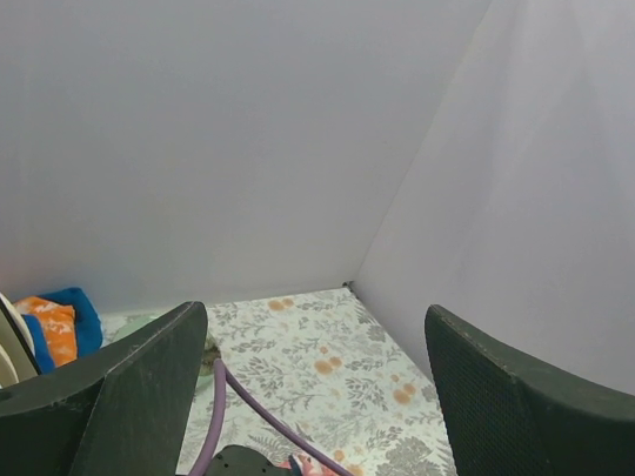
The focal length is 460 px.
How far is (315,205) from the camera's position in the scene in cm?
105.6

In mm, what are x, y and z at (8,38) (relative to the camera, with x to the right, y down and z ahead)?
(-397, -257, 596)

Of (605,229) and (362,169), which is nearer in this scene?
(605,229)

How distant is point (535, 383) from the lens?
3.16 inches

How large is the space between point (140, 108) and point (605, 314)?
86.6 cm

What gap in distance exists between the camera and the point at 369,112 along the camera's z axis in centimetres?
98.2

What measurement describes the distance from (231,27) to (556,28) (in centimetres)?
59.8

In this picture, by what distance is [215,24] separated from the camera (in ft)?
2.360

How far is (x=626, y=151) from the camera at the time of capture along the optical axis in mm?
778

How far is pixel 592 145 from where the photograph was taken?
2.697 feet

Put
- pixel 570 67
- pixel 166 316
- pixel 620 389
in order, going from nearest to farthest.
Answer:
1. pixel 166 316
2. pixel 620 389
3. pixel 570 67

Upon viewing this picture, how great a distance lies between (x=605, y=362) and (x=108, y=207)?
3.017 ft

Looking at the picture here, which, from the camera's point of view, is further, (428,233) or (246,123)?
(428,233)

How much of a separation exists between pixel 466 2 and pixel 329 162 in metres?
0.424

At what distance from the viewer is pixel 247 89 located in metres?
0.809

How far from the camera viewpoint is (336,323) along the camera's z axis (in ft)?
3.690

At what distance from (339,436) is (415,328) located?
0.394 meters

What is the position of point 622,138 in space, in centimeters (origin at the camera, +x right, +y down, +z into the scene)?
(51.8, -16.9, 78.2)

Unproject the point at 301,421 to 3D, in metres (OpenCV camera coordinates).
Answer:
(-0.029, 0.339, 0.837)

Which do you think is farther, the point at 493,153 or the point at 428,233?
the point at 428,233

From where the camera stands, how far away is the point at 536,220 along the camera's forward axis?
2.985ft

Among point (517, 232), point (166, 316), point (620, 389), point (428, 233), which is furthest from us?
point (428, 233)

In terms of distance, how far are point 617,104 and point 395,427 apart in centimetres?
71.2
